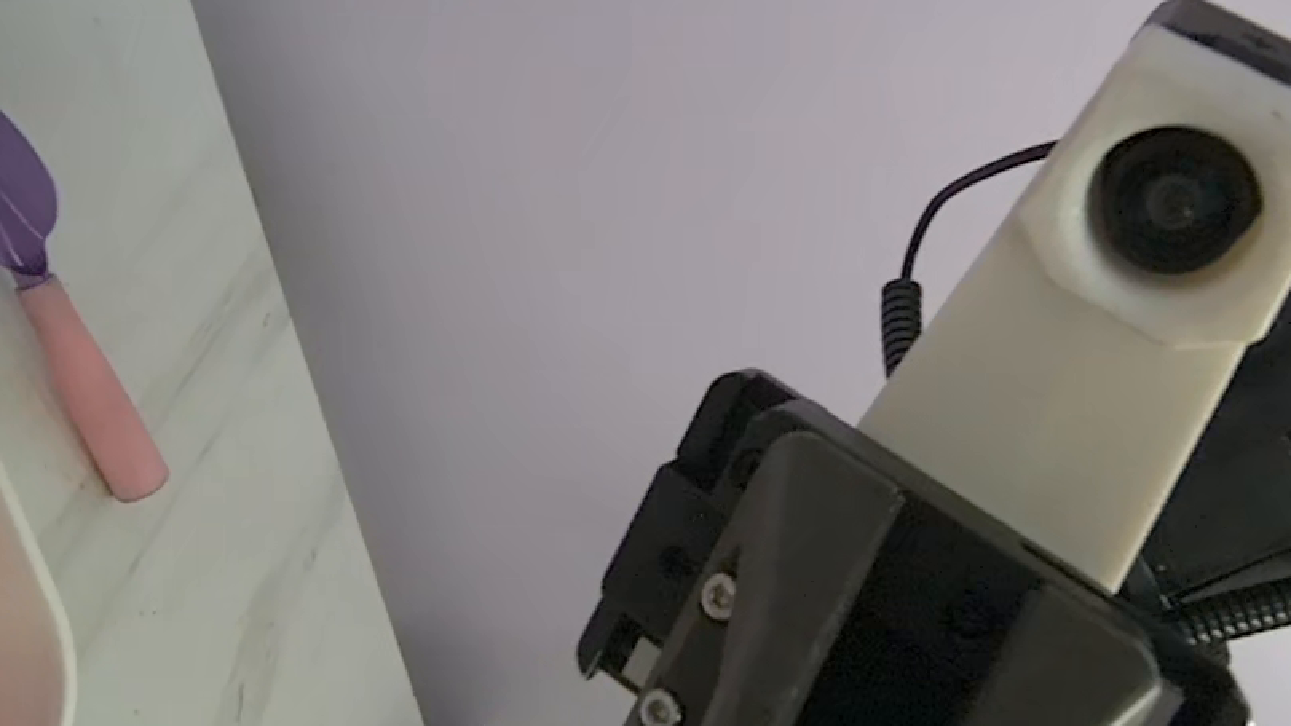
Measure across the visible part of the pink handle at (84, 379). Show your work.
Physical size ≈ 10.0 cm
Edges: (31, 285), (149, 495)
Size in the image = √((149 − 31)² + (495 − 285)²) = 241 px
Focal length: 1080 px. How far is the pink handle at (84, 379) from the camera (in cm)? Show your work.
Distance from the camera = focal length × physical size ÷ size in the image = 1080 × 10.0 ÷ 241 = 44.8 cm
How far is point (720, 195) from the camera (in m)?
0.71
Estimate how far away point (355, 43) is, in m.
0.73
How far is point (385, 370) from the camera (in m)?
0.77
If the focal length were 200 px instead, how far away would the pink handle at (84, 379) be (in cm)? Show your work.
Distance from the camera = focal length × physical size ÷ size in the image = 200 × 10.0 ÷ 241 = 8.3 cm
